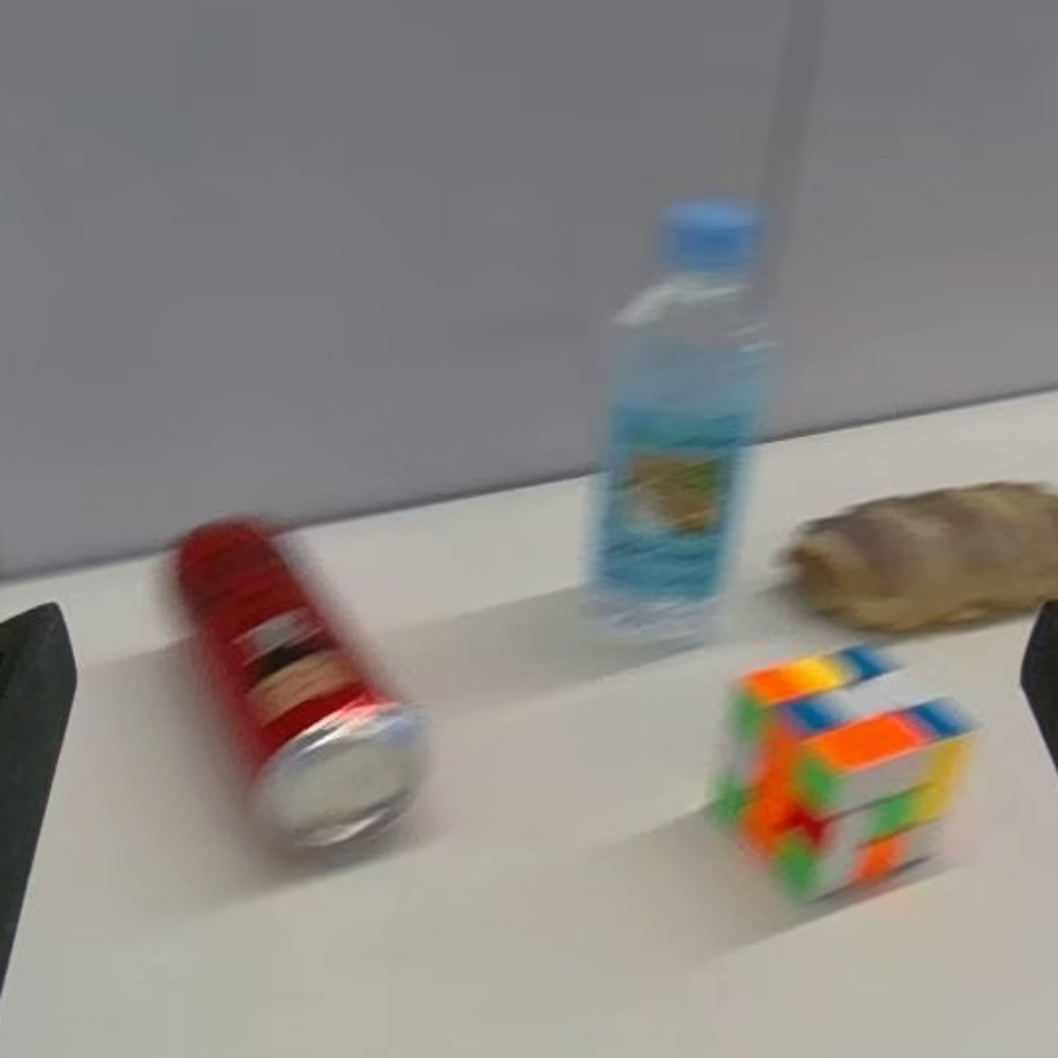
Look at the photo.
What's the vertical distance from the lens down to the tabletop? The camera is at 29.8 cm.
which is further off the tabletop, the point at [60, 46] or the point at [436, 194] The point at [60, 46] is higher.
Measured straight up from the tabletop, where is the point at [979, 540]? Its height is 4.0 cm.
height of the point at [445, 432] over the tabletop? Its height is 3.5 cm.
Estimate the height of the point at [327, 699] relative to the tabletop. Its height is 5.6 cm.
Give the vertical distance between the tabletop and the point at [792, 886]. Its height is 0.0 cm.
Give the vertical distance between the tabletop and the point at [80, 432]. It's 6.4 cm up.
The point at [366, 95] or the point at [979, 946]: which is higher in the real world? The point at [366, 95] is higher.
